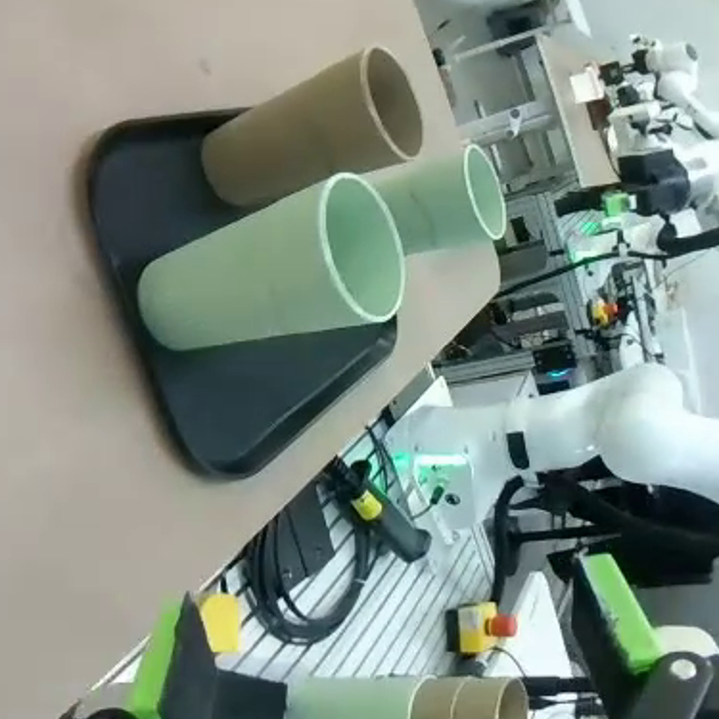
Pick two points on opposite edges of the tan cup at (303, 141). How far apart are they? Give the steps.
Physical span ~ 16.8 cm
Edges: (212, 182), (413, 93)
Span in the image = sqrt((413 - 212)**2 + (182 - 93)**2) = 220 px
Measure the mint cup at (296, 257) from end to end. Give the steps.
Physical span ~ 16.9 cm
Edges: (141, 280), (399, 242)
Span in the image = sqrt((399 - 141)**2 + (280 - 242)**2) = 261 px
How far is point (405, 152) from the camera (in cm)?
48.7
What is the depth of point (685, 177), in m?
0.865
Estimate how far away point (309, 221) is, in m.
0.358
